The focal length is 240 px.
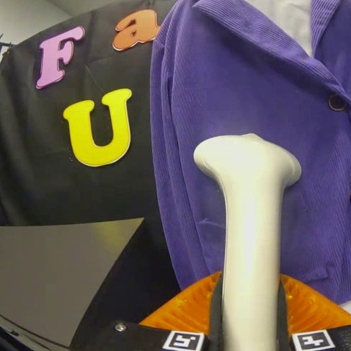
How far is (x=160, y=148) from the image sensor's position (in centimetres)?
31.4

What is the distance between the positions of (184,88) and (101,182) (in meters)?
0.733

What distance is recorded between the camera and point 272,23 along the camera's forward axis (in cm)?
20.9

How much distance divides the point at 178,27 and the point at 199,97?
13.2 centimetres

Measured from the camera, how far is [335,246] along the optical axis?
206 millimetres

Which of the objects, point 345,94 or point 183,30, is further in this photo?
point 183,30

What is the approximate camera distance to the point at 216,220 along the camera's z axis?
0.856 feet

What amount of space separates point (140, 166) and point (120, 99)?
314mm

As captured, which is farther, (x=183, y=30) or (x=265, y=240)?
(x=183, y=30)

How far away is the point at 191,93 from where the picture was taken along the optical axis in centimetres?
26.0

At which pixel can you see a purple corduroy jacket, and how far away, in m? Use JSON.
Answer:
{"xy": [285, 120], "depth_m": 0.232}

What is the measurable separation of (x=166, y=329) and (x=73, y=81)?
1.068 meters

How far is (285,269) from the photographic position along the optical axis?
0.818ft

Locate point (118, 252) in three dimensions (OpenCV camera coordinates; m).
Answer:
(-0.082, 0.115, 0.298)

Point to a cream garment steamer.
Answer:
[249, 228]

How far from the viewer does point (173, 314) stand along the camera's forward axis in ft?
0.295

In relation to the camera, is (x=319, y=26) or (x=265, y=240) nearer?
(x=265, y=240)

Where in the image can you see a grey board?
[47, 270]

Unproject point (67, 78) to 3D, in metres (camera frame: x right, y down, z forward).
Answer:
(-0.515, -0.466, 0.886)

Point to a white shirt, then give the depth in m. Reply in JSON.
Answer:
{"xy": [285, 4], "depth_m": 0.215}

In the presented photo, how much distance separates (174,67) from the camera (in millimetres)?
268
